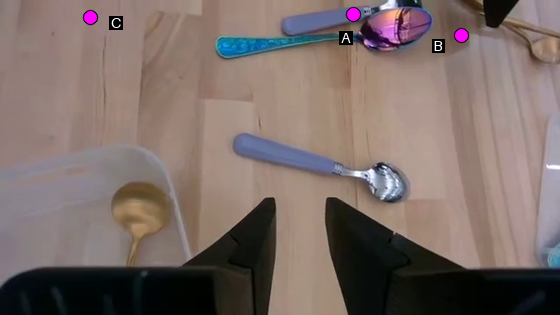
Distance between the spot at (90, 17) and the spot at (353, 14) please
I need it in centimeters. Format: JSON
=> {"estimate_cm": 23.3}
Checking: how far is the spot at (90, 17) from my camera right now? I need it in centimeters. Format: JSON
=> {"estimate_cm": 22.8}
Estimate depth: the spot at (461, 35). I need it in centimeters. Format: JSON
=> {"estimate_cm": 30.8}
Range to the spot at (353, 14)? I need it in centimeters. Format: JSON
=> {"estimate_cm": 27.7}
